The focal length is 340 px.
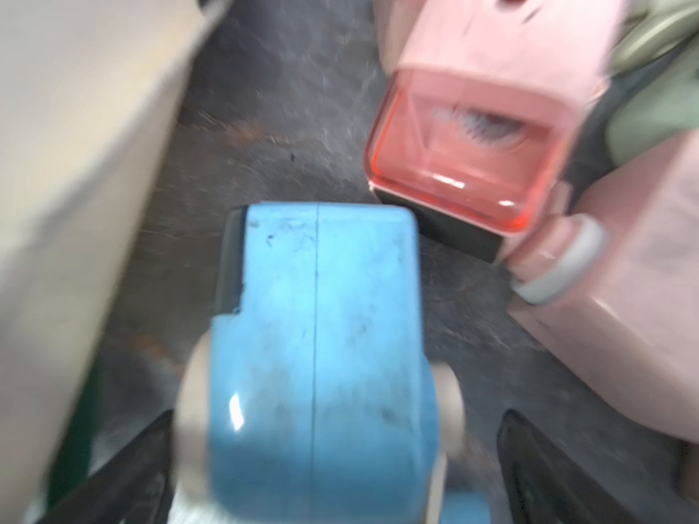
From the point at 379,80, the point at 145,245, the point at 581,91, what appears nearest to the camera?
the point at 581,91

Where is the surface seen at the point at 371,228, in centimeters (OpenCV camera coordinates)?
(0.6, -0.9, 9.2)

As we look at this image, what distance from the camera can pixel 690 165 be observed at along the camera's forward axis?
10.6cm

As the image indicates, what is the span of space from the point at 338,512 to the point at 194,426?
0.132 ft

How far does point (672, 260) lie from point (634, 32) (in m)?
0.108

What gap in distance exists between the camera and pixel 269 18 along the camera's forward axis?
17.3 cm

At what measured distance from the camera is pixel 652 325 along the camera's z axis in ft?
0.321

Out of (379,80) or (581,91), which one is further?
(379,80)

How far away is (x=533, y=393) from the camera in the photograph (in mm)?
142

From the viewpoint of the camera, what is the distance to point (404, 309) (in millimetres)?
89

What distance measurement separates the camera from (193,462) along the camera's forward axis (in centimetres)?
8.5

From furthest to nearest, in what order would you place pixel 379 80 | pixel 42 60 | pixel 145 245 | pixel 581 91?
1. pixel 379 80
2. pixel 145 245
3. pixel 581 91
4. pixel 42 60

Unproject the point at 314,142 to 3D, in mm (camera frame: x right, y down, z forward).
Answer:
(-17, -55, 160)

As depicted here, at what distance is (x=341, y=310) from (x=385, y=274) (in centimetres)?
1.5

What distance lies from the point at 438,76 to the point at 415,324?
2.48 inches

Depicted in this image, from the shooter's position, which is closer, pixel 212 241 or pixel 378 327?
pixel 378 327

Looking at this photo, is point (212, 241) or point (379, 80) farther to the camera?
point (379, 80)

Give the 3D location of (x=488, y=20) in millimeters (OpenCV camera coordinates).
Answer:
(37, -60, 88)

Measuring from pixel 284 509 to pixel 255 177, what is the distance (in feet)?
0.394

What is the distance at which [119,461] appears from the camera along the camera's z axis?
0.243 ft

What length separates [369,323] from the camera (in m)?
0.087

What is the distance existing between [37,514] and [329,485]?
87 mm

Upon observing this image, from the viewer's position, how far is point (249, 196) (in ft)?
0.498
